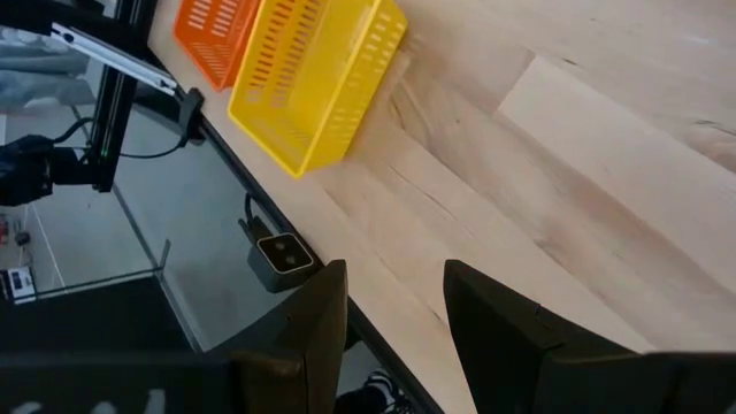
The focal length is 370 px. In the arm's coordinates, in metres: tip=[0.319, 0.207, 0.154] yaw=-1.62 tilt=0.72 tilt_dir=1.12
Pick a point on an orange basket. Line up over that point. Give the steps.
Orange basket: at (213, 27)
Going straight down, the gripper lands at: (546, 220)
Gap right in the image ≈ -0.331 m
Gap up in the image ≈ 0.185 m
Image right, in the arm's axes = (cos(yaw), sin(yaw)) = (cos(-1.62), sin(-1.62)) = (-0.049, -0.999)
Image up, in the arm's axes = (-sin(yaw), cos(yaw)) = (0.999, -0.049)
Move = gap right * image right + gap up * image up = -0.331 * (-0.049, -0.999) + 0.185 * (0.999, -0.049) = (0.201, 0.322) m
Goal = tip + move = (0.319, 0.207) + (0.201, 0.322) = (0.520, 0.529) m
Length of the move = sqrt(0.201^2 + 0.322^2) = 0.380 m
Already lined up (within 0.02 m)? 0.380 >= 0.02, so no
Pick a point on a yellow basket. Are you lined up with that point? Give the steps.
Yellow basket: at (323, 44)
Going straight down, the gripper lands at: (546, 220)
Gap right in the image ≈ -0.190 m
Gap up in the image ≈ 0.145 m
Image right, in the arm's axes = (cos(yaw), sin(yaw)) = (cos(-1.62), sin(-1.62)) = (-0.049, -0.999)
Image up, in the arm's axes = (-sin(yaw), cos(yaw)) = (0.999, -0.049)
Move = gap right * image right + gap up * image up = -0.190 * (-0.049, -0.999) + 0.145 * (0.999, -0.049) = (0.154, 0.183) m
Goal = tip + move = (0.319, 0.207) + (0.154, 0.183) = (0.473, 0.390) m
Length of the move = sqrt(0.154^2 + 0.183^2) = 0.239 m
Lined up (within 0.02 m)? 0.239 >= 0.02, so no
